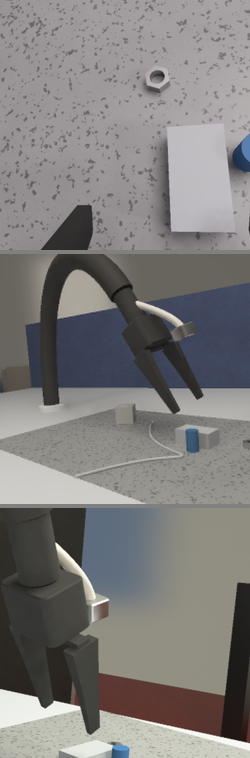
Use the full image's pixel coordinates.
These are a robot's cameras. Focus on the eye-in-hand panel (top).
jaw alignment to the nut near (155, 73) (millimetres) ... left 4 and up 70
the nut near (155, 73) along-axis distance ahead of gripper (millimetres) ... 109
